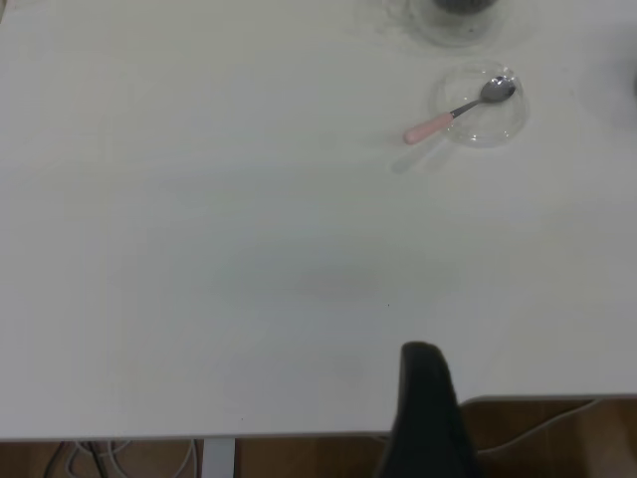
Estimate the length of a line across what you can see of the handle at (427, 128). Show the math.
Physical span ≈ 5.2 cm
Edge pixels: (404, 141), (453, 116)
Span in pixels = √((453 - 404)² + (141 - 116)²) = 55 px
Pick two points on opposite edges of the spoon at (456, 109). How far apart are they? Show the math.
Physical span ≈ 12.1 cm
Edge pixels: (403, 137), (512, 82)
Span in pixels = √((512 - 403)² + (137 - 82)²) = 122 px
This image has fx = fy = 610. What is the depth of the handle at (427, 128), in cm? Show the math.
Depth = focal length × physical span / span in pixels = 610 × 5.2 / 55 = 57.7 cm
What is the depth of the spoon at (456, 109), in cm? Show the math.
Depth = focal length × physical span / span in pixels = 610 × 12.1 / 122 = 60.5 cm
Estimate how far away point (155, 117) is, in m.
0.580
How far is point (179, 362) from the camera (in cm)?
48.0
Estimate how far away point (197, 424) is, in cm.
46.0
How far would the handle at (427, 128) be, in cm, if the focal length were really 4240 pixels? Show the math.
Depth = focal length × physical span / span in pixels = 4240 × 5.2 / 55 = 400.9 cm
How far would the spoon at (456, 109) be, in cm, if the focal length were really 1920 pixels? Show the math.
Depth = focal length × physical span / span in pixels = 1920 × 12.1 / 122 = 190.4 cm
